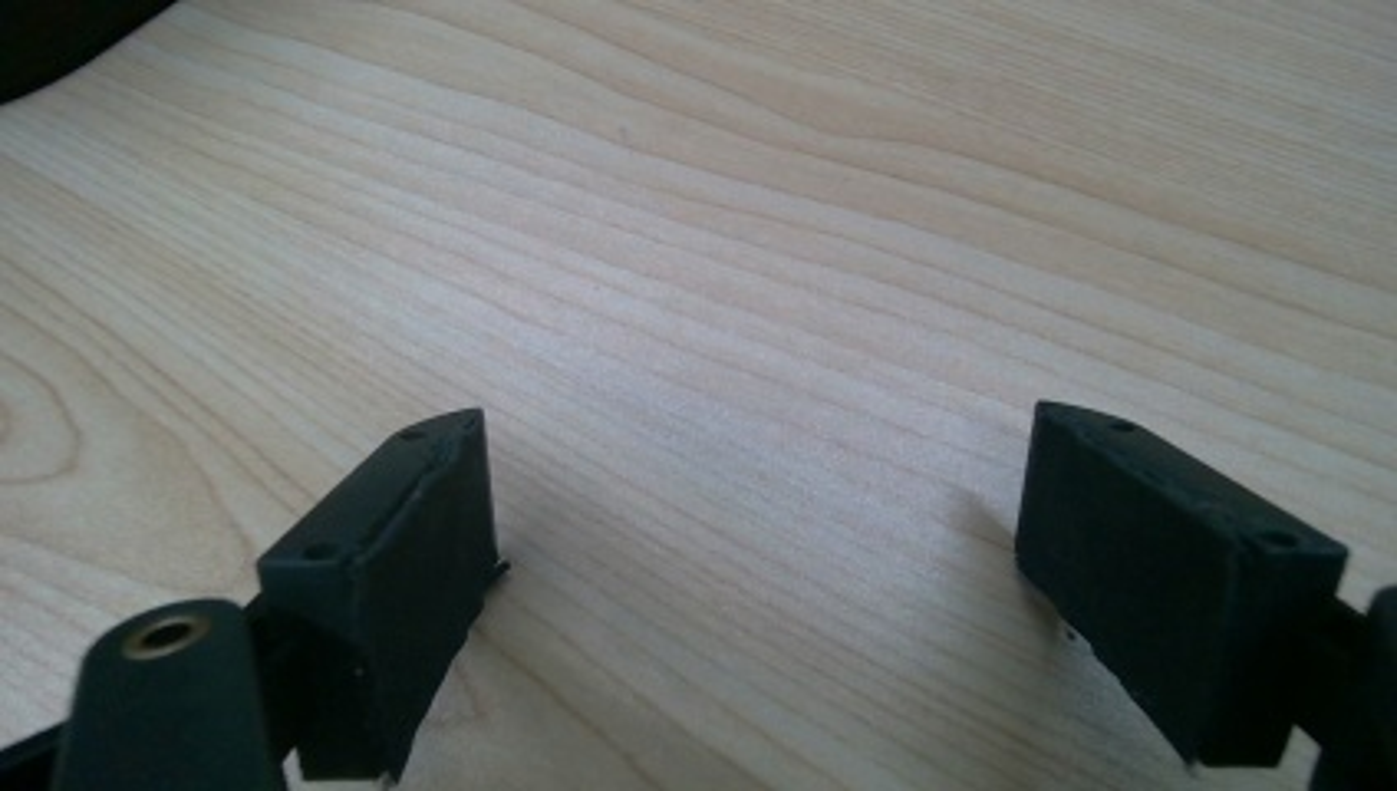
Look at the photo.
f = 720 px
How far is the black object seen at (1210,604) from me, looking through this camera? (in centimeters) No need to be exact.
7 cm.
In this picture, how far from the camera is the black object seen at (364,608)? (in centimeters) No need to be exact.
7 cm.
